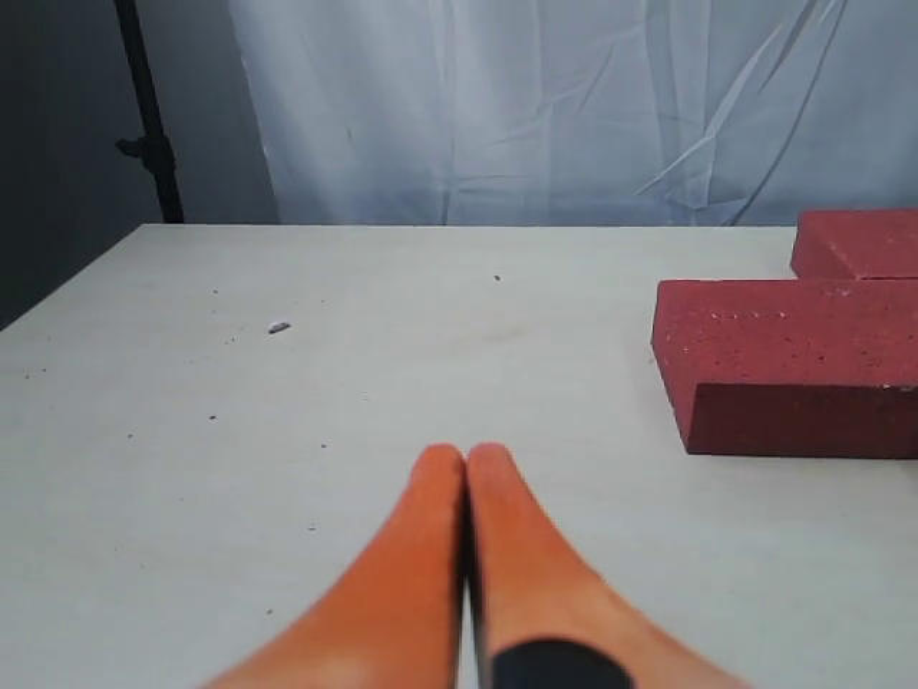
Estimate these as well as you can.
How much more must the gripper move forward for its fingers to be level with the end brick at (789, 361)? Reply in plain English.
The forward distance from the fingertips along the gripper's axis to the end brick at (789, 361) is 25.1 centimetres.
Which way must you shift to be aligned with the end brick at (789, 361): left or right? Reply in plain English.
Horizontally, the end brick at (789, 361) is offset from the gripper to the right.
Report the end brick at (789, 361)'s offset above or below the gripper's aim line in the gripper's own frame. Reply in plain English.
The gripper's vertical error to the end brick at (789, 361), expressed in its own frame, is 8.8 centimetres down.
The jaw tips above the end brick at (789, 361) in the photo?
No.
